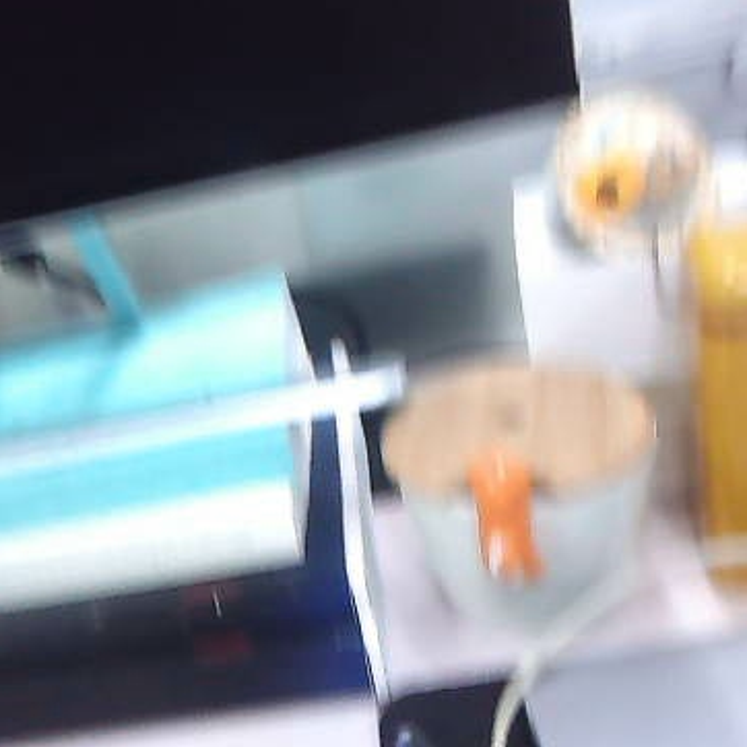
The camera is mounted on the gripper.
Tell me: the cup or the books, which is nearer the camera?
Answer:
The cup.
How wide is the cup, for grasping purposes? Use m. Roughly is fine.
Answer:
0.09m.
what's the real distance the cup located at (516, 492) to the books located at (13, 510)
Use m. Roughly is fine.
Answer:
0.21m.
